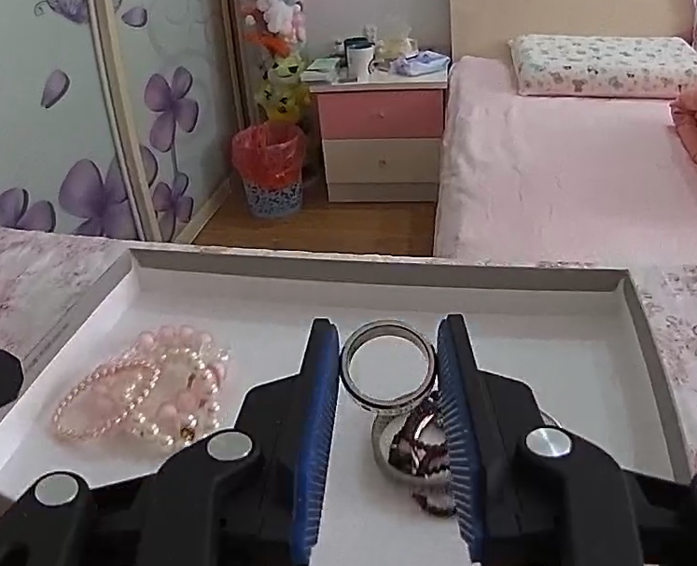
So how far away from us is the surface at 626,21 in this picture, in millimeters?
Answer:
about 1779 mm
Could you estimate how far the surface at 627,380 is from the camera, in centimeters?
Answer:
about 27.9 cm
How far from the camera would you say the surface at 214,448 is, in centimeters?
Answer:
about 8.1 cm
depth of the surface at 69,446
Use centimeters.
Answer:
about 27.9 cm
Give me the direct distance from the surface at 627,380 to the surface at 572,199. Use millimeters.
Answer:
about 901 mm
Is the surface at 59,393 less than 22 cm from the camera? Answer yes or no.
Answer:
no
